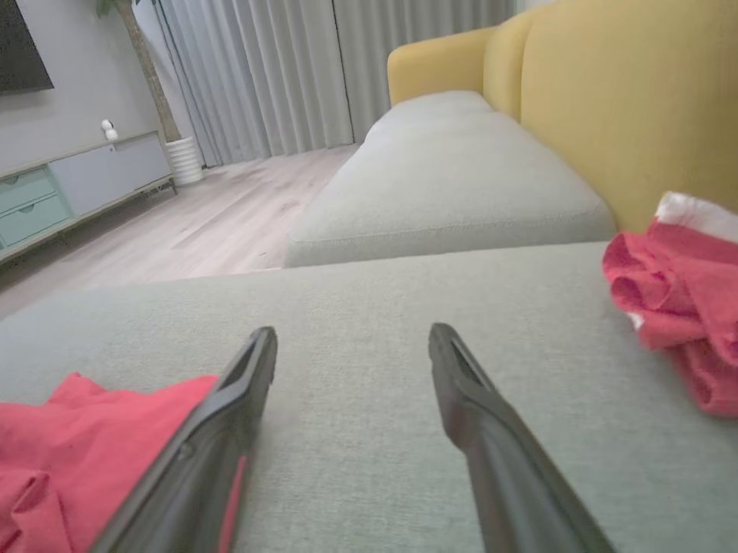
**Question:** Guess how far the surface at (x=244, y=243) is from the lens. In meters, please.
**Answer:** Estimated at 1.738 meters.

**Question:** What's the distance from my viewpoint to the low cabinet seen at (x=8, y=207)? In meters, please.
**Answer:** It's about 1.779 meters away.

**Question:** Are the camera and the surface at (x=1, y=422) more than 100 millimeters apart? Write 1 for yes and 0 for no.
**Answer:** 1

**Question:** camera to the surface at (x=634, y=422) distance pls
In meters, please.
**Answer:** Somewhere near 0.204 meters.

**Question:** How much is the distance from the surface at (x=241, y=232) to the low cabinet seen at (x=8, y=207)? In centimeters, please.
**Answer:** The distance is about 117.5 centimeters.

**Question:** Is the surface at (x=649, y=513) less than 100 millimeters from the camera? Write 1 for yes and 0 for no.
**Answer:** 0

